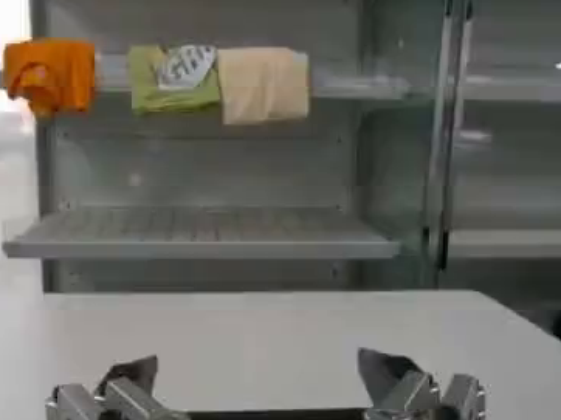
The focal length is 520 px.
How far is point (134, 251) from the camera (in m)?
1.16
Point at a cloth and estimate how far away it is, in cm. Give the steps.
Location: (262, 72)
Endpoints: (220, 86), (309, 86)
Size in the image = 309 - 220 = 89 px
Actual size ≈ 19.1 cm
Distance = focal length × actual size / size in the image = 520 × 19.1 / 89 = 111.6 cm
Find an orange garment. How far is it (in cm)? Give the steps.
Location: (48, 75)
Endpoints: (3, 77), (93, 77)
Size in the image = 93 - 3 = 90 px
Actual size ≈ 18.6 cm
Distance = focal length × actual size / size in the image = 520 × 18.6 / 90 = 107.5 cm
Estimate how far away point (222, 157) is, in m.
1.50
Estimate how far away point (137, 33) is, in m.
1.44
